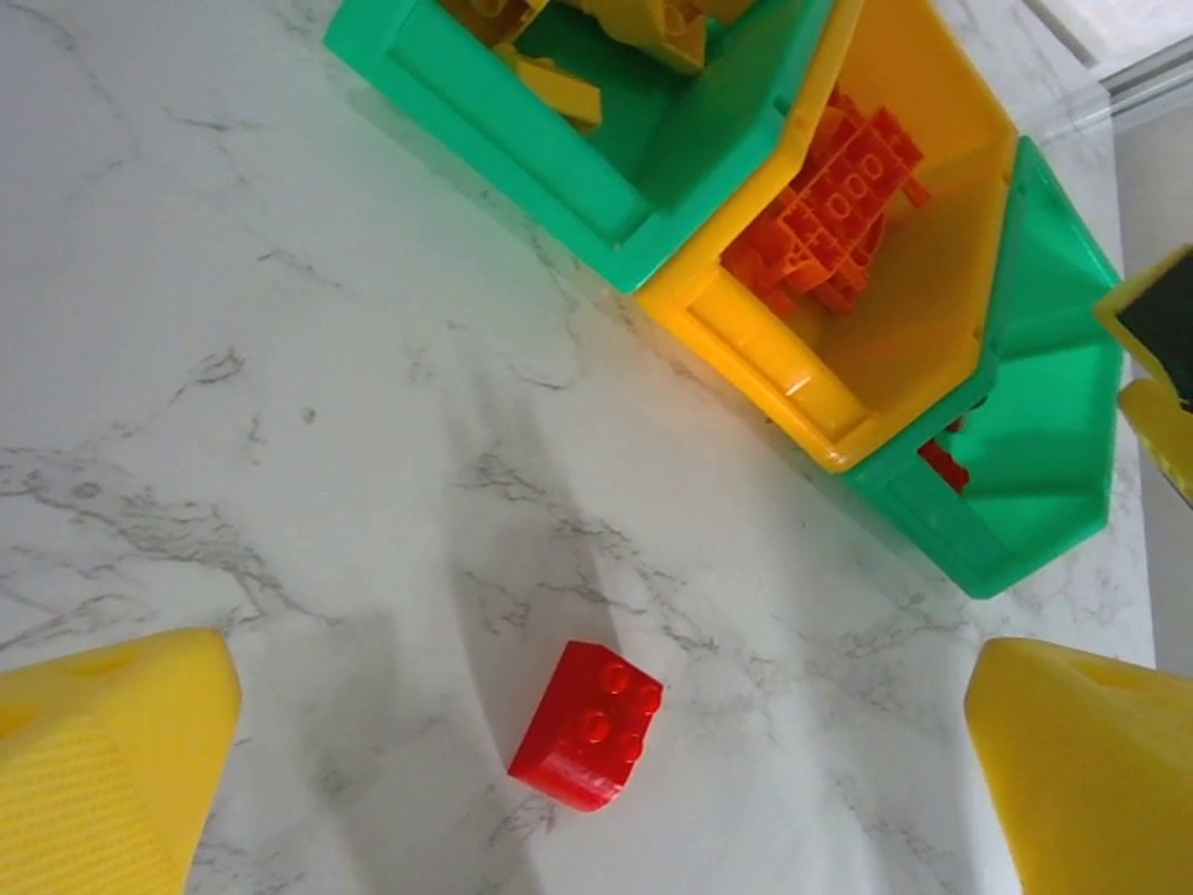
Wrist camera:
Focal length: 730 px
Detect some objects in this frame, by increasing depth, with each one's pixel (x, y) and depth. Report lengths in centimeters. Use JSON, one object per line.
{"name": "red toy brick", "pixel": [584, 739], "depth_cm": 22.5}
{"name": "yellow toy brick", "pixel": [575, 99], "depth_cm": 24.1}
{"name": "yellow toy brick", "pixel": [1151, 314], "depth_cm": 25.1}
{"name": "green plastic bin", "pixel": [670, 148], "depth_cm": 27.4}
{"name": "yellow plastic bin", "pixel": [841, 388], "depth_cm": 28.2}
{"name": "orange toy brick", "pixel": [821, 237], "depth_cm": 29.2}
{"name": "red toy brick", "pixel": [934, 454], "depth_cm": 35.6}
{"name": "green plastic bin", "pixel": [1033, 426], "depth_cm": 37.4}

